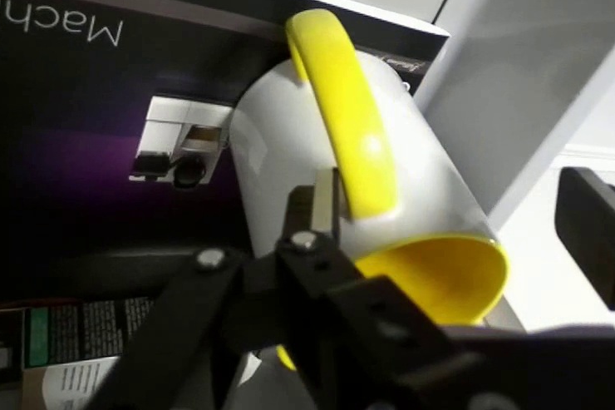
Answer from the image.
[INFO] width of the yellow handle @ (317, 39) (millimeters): 16
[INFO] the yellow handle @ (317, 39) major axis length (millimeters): 72
